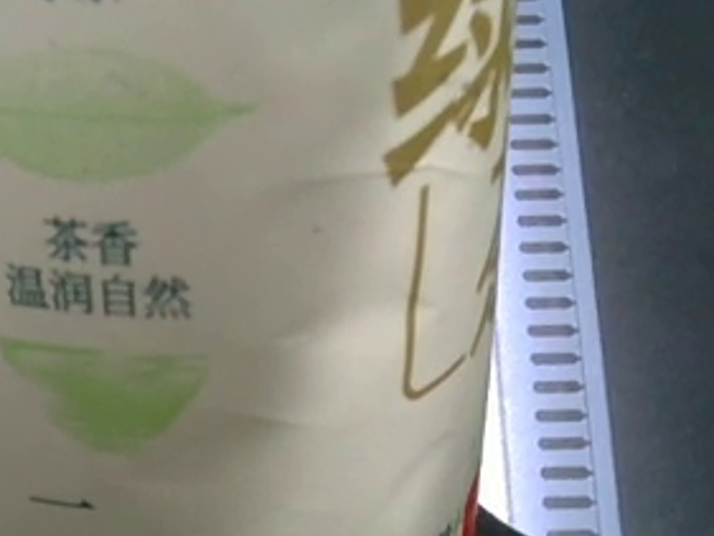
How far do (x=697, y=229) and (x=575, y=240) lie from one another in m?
0.048

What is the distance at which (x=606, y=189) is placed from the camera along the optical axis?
0.424m

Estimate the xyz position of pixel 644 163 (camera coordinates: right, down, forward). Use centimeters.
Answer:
(11.3, -4.1, 42.9)

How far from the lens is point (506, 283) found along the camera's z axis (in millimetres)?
406

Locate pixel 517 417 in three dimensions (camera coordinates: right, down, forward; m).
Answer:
(0.059, 0.057, 0.391)

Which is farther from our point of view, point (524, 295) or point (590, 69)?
point (590, 69)

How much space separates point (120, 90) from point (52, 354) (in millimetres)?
17

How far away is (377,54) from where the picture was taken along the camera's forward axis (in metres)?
0.057

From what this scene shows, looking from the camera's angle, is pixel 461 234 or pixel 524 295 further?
pixel 524 295

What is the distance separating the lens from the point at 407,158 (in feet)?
0.201

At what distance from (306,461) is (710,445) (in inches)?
14.26

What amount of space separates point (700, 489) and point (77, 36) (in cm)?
38.1

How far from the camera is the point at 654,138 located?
17.06 inches

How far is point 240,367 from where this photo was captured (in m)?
0.061

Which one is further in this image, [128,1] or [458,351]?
[458,351]

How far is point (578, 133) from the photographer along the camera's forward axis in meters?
0.430

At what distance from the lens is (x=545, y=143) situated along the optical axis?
42.6 centimetres

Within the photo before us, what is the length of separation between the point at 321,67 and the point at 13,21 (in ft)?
0.055

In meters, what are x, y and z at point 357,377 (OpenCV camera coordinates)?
(0.000, 0.007, 0.065)

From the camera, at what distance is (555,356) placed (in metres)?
0.400

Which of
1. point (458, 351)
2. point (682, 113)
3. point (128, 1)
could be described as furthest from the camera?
point (682, 113)

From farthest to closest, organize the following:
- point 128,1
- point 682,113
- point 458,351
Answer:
point 682,113, point 458,351, point 128,1

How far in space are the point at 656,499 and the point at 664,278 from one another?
86 millimetres
